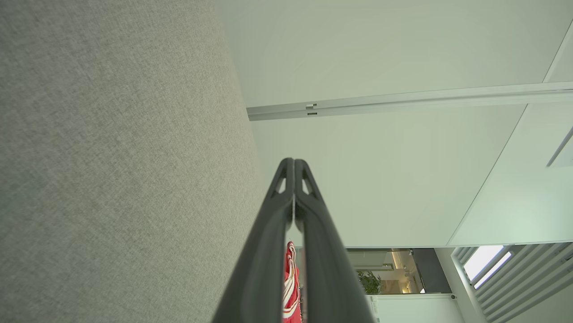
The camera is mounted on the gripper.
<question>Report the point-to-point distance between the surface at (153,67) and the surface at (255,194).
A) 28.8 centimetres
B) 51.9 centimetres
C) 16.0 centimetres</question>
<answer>A</answer>
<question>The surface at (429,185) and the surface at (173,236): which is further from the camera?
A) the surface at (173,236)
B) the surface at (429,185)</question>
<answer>B</answer>
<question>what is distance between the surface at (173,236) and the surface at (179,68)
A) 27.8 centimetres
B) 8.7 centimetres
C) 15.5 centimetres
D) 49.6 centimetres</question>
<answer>C</answer>
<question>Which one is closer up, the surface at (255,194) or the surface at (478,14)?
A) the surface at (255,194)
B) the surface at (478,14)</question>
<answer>A</answer>
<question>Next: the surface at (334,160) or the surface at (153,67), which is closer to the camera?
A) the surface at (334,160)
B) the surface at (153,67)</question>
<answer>B</answer>
